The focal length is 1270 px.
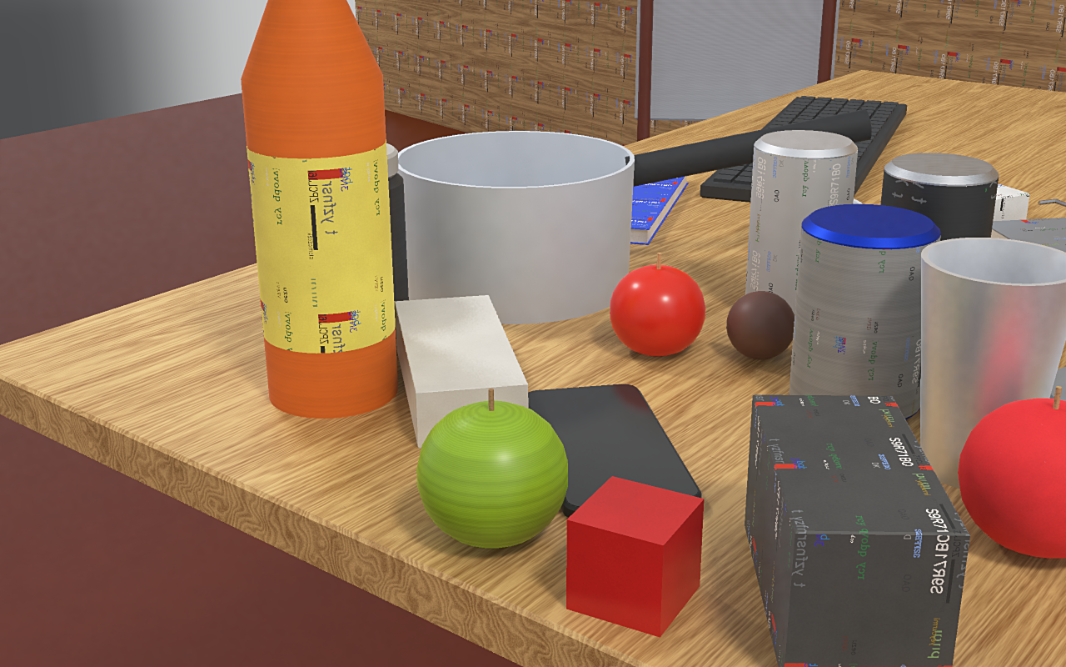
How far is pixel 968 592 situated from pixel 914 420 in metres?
0.175

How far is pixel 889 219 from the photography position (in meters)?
0.696

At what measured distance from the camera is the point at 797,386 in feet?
2.364

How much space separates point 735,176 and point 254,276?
45.7 centimetres

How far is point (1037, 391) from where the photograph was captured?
2.014 ft

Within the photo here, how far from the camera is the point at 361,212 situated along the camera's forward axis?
2.257 feet

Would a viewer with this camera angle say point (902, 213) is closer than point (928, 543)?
No

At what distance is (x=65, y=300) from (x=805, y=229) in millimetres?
2975

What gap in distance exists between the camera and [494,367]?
0.704m

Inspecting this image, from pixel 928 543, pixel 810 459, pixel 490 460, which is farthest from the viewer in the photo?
pixel 490 460

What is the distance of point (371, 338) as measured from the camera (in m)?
0.716

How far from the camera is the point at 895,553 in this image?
46.8 cm

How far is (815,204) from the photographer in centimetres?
80.7

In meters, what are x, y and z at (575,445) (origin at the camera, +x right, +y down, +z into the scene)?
(0.022, 0.059, 0.669)

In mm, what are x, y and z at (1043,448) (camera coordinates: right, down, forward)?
(220, 49, 547)

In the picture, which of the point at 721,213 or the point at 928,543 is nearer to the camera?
the point at 928,543

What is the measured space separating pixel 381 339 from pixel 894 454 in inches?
12.26
